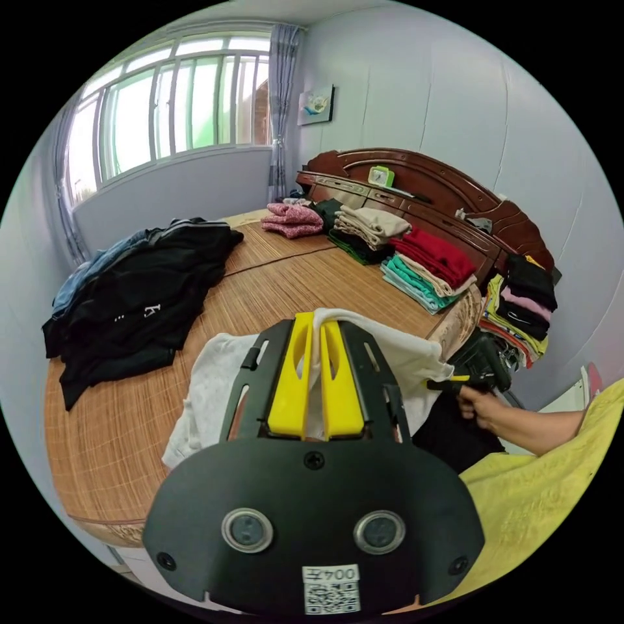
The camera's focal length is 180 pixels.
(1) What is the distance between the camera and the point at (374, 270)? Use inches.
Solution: About 44.4 inches
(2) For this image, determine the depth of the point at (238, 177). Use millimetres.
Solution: About 2146 millimetres
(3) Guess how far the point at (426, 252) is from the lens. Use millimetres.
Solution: About 843 millimetres
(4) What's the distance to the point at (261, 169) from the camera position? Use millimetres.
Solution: About 2276 millimetres
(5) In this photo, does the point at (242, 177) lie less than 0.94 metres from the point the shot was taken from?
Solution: No
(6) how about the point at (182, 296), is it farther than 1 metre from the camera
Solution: No
